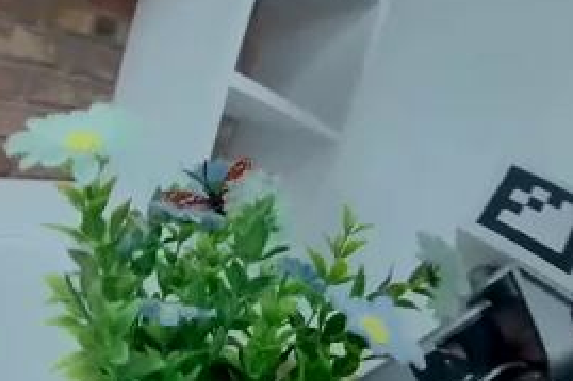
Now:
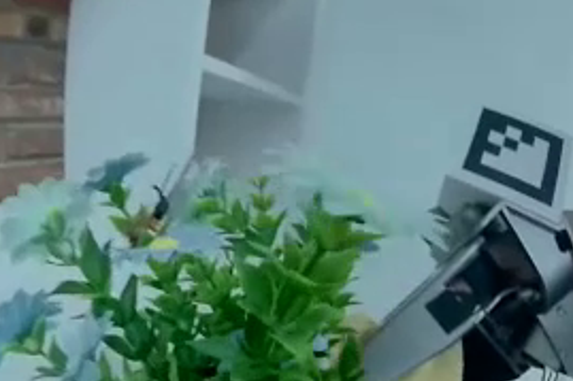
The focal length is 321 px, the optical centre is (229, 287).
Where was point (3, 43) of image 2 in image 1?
[71, 36]
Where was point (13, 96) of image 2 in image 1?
[71, 86]
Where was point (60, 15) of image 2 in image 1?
[125, 20]
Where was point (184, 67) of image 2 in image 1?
[213, 81]
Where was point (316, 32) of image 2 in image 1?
[363, 72]
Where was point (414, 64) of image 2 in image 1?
[454, 115]
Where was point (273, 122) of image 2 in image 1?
[310, 154]
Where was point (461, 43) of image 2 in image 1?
[504, 99]
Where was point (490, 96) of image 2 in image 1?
[528, 157]
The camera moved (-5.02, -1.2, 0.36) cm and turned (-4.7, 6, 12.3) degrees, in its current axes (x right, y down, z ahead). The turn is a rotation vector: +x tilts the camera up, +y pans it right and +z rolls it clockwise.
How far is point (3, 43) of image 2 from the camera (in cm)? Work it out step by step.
Same point in image 1: (71, 36)
Lens distortion: too large to triangulate
Depth ~ 33.1 cm
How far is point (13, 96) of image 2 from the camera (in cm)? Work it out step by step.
Same point in image 1: (71, 86)
Lens distortion: too large to triangulate
Depth ~ 37.9 cm
